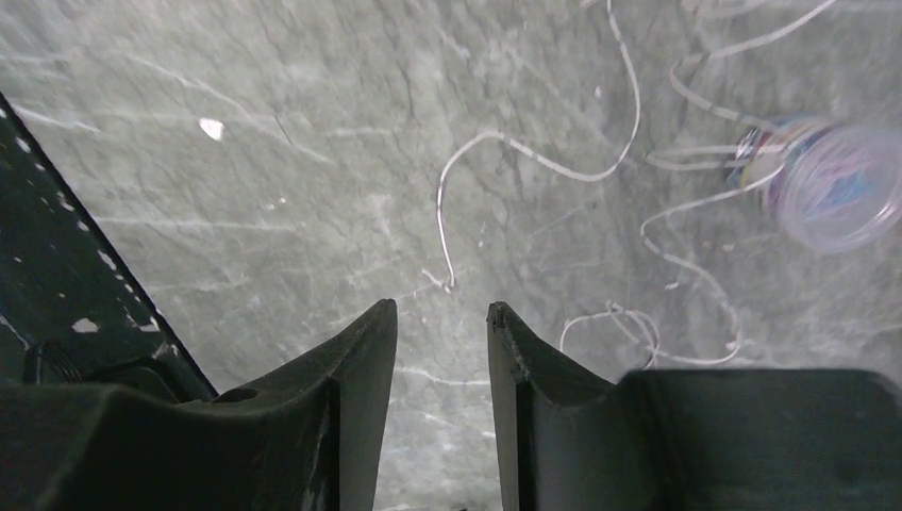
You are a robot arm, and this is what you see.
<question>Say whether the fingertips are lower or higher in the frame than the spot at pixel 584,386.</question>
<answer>higher</answer>
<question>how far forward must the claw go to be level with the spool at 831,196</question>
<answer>about 8.4 centimetres</answer>
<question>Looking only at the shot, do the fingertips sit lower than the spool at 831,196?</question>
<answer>yes</answer>
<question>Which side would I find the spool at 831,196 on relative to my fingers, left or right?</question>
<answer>right</answer>
